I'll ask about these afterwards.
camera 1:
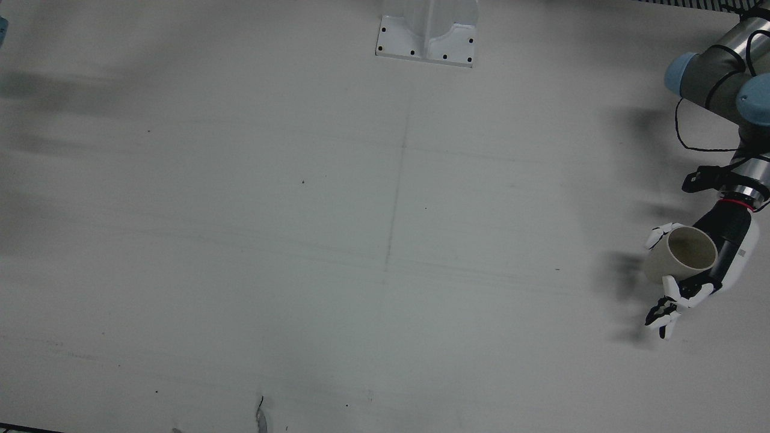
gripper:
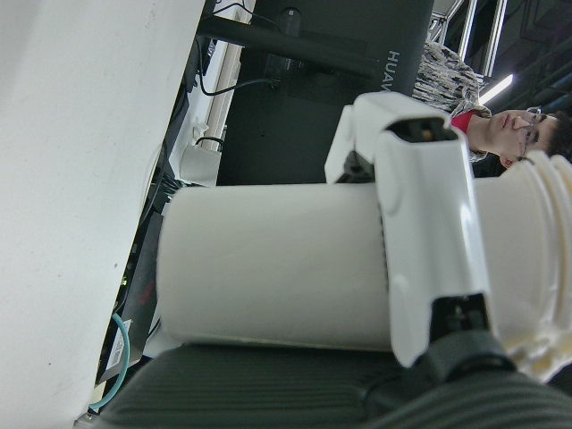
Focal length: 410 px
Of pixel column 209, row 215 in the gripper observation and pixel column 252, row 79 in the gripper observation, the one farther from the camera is pixel column 252, row 79 in the gripper observation.
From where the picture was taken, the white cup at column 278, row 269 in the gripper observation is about 103 mm away.
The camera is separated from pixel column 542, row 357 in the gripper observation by 101 mm.
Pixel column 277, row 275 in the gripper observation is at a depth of 102 mm.
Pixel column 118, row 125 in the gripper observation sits 398 mm from the camera.
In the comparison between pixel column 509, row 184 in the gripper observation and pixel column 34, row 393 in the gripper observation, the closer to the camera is pixel column 509, row 184 in the gripper observation.
